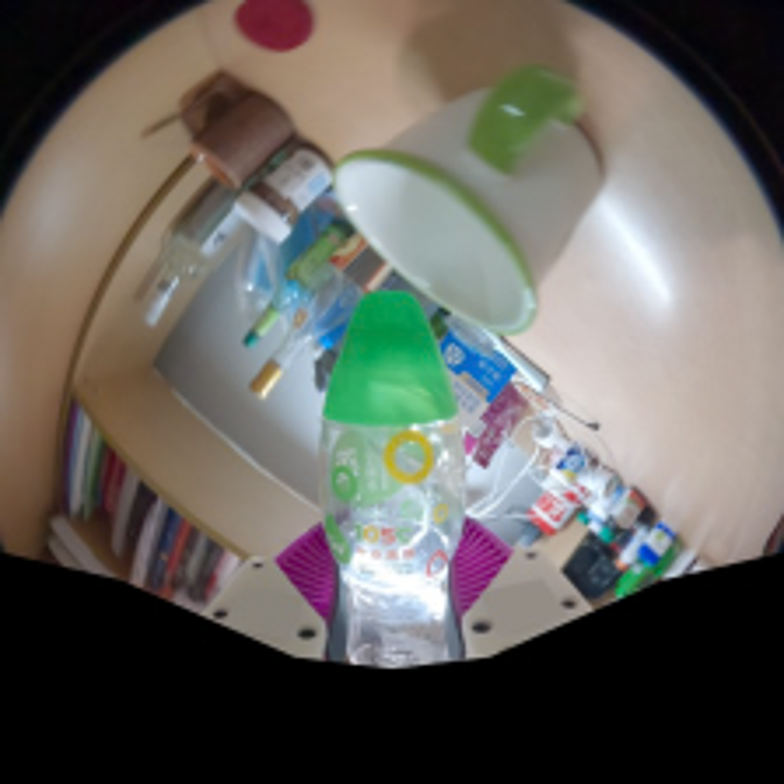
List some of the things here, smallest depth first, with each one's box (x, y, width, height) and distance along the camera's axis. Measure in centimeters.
1. book: [158, 522, 34, 76]; 33.3 cm
2. book: [206, 550, 36, 52]; 37.5 cm
3. white cable: [466, 413, 73, 105]; 76.6 cm

